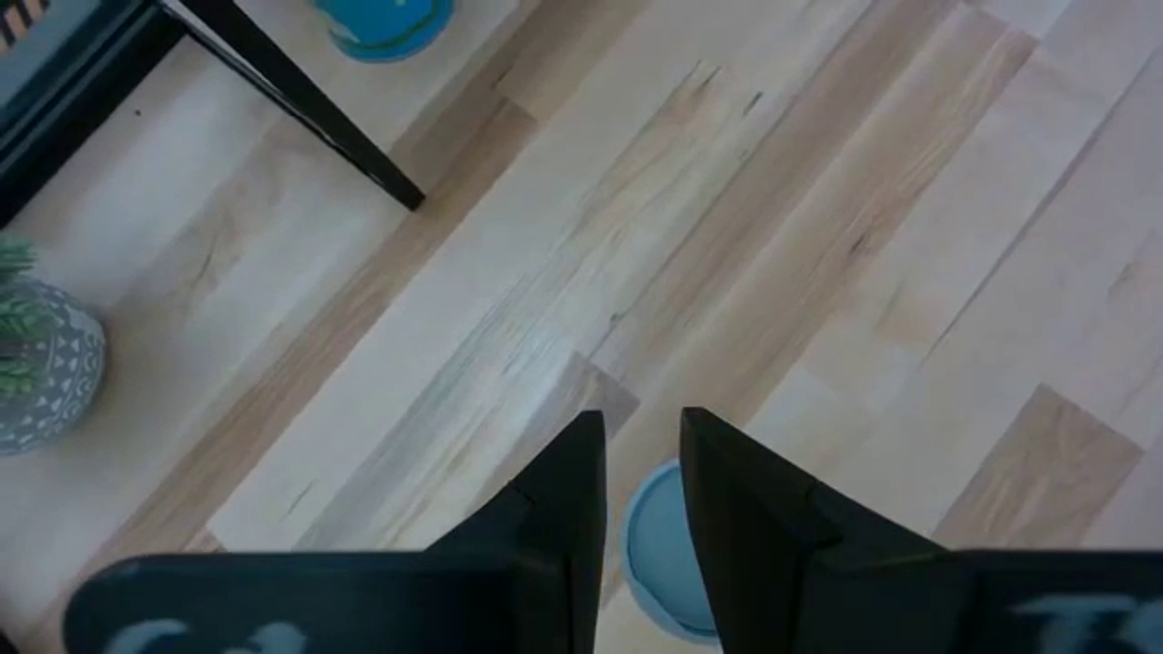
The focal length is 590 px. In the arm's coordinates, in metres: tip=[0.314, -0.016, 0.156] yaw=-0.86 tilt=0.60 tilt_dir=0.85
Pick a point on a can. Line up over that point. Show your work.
Can: pixel (664, 556)
Going straight down, the gripper lands at: (646, 461)
Offset right in the picture ≈ 0.006 m
Offset up in the picture ≈ -0.036 m
Picture right, in the arm's axes = (cos(yaw), sin(yaw)) = (cos(-0.86), sin(-0.86)) = (0.652, -0.758)
Picture up, in the arm's axes = (-sin(yaw), cos(yaw)) = (0.758, 0.652)
Move = offset right × picture right + offset up × picture up = 0.006 × (0.652, -0.758) + (-0.036) × (0.758, 0.652) = (-0.023, -0.028) m
Target = tip + move = (0.314, -0.016) + (-0.023, -0.028) = (0.291, -0.044) m
Length of the move = √((-0.023)² + (-0.028)²) = 0.036 m
Lined up before moving (within 0.02 m)? 0.036 ≥ 0.02, so no
